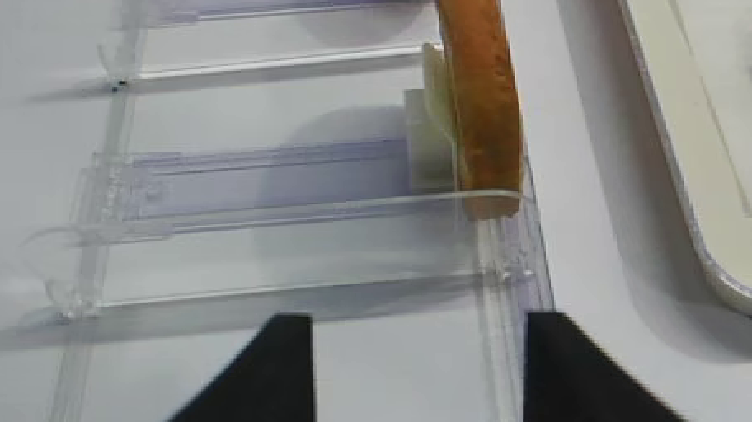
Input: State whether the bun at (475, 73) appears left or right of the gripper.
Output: The bun at (475, 73)? right.
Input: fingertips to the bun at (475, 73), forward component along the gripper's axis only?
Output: 6.6 inches or so.
